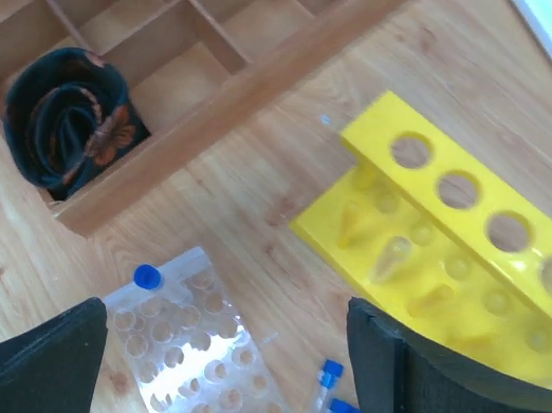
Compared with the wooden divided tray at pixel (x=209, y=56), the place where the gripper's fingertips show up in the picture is lower.
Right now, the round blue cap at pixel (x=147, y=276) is 11 centimetres from the gripper tips.
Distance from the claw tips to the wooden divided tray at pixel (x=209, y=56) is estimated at 29 centimetres.
